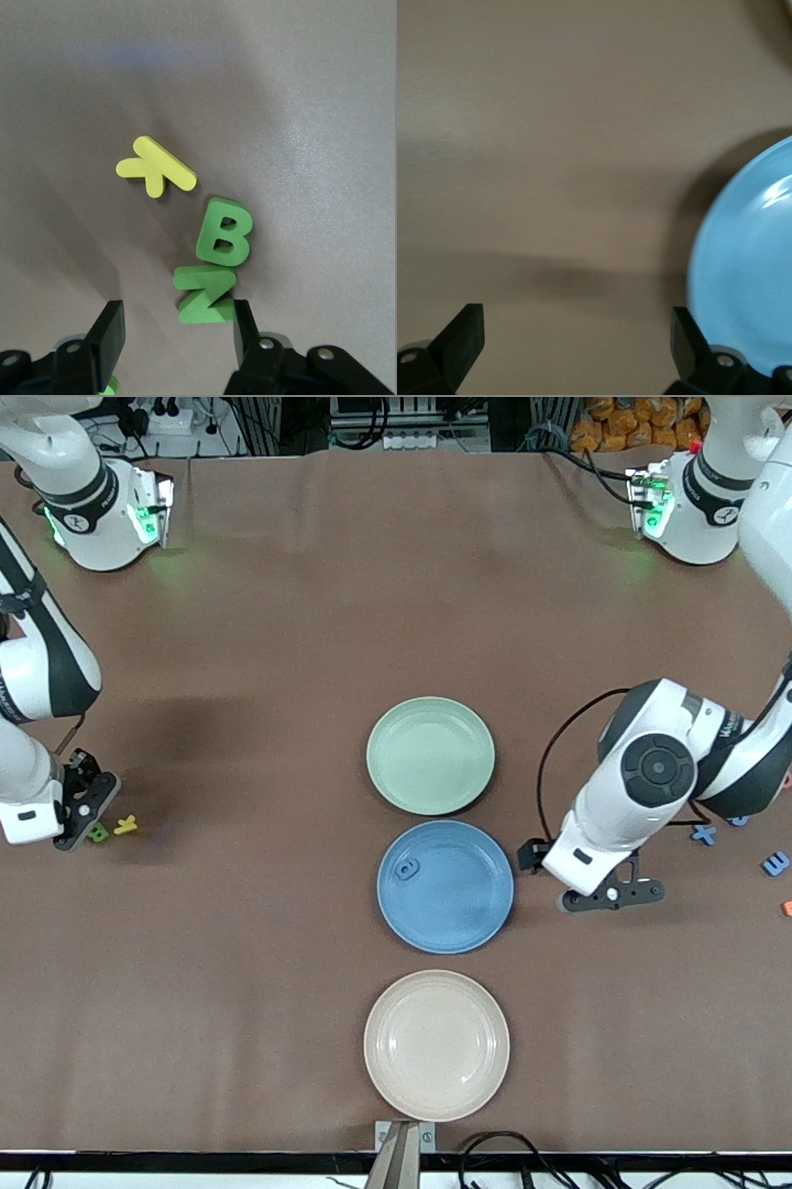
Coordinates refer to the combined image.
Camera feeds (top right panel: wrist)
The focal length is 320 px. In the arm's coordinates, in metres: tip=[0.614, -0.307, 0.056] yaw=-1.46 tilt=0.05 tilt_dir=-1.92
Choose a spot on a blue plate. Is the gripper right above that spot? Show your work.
Blue plate: at (780, 263)
Where the gripper would land: (579, 279)
Offset right in the picture ≈ 0.144 m
Offset up in the picture ≈ 0.008 m
Picture right, in the arm's axes = (cos(yaw), sin(yaw)) = (cos(-1.46), sin(-1.46)) = (0.111, -0.994)
Picture up, in the arm's axes = (-sin(yaw), cos(yaw)) = (0.994, 0.111)
Move = offset right · picture right + offset up · picture up = 0.144 · (0.111, -0.994) + 0.008 · (0.994, 0.111) = (0.024, -0.142) m
Goal = tip + move = (0.614, -0.307) + (0.024, -0.142) = (0.638, -0.449) m
Distance to move = √(0.024² + (-0.142)²) = 0.144 m
Lined up (within 0.02 m)? 0.144 ≥ 0.02, so no
